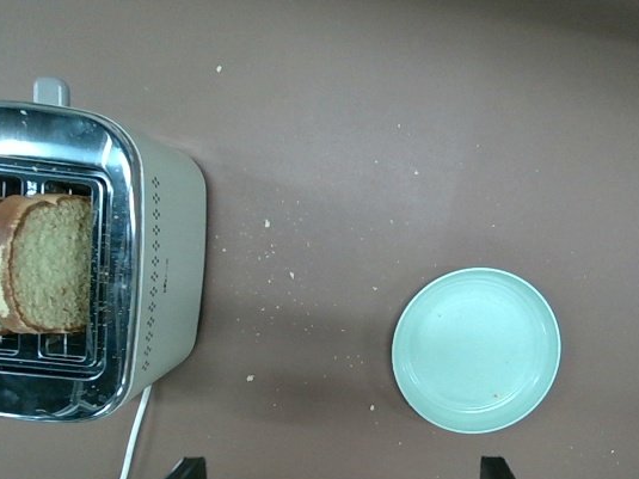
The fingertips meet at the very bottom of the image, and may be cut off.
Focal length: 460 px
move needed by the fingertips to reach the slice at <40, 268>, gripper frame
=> 9.1in left, 2.5in up and 6.8in forward in the hand's frame.
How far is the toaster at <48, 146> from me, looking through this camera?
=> Depth: 13.4in.
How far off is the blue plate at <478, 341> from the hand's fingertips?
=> About 16.3in straight-line.
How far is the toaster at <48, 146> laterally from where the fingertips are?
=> About 9.2in left.
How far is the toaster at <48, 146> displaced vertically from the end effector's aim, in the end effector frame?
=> You need 6.1in up.
